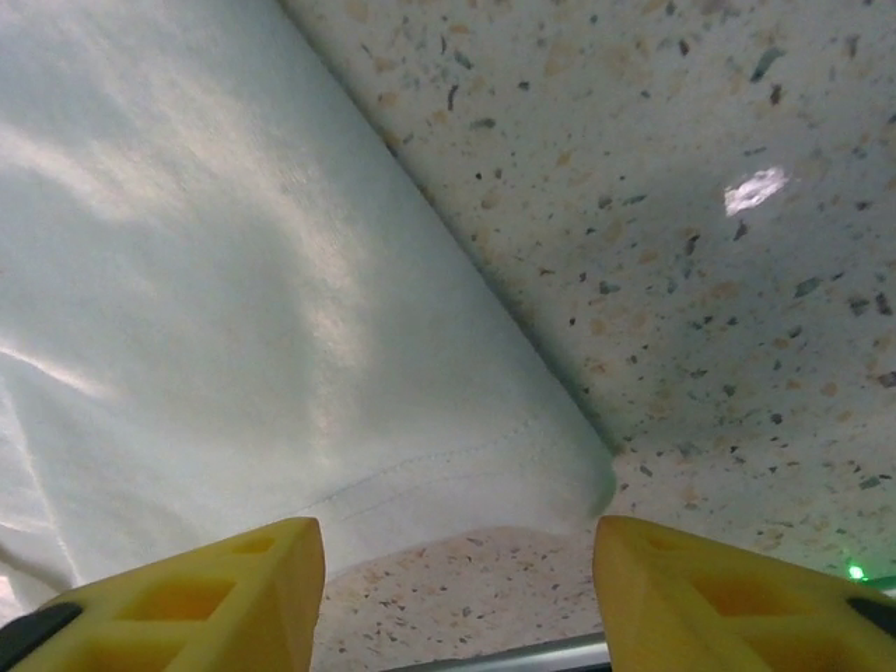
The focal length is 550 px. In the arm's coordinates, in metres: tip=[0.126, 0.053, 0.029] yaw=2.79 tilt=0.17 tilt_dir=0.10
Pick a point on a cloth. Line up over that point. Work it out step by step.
Cloth: at (249, 335)
Spot straight below the gripper: (472, 463)
Error right in the image ≈ -0.042 m
Error up in the image ≈ 0.026 m
Image right, in the arm's axes = (cos(yaw), sin(yaw)) = (cos(2.79), sin(2.79)) = (-0.939, 0.344)
Image up, in the arm's axes = (-sin(yaw), cos(yaw)) = (-0.344, -0.939)
Move = error right × image right + error up × image up = -0.042 × (-0.939, 0.344) + 0.026 × (-0.344, -0.939) = (0.030, -0.039) m
New position = tip + move = (0.126, 0.053) + (0.030, -0.039) = (0.156, 0.014) m
Distance to move = √(0.030² + (-0.039)²) = 0.049 m
Lined up already (within 0.02 m)? 0.049 ≥ 0.02, so no
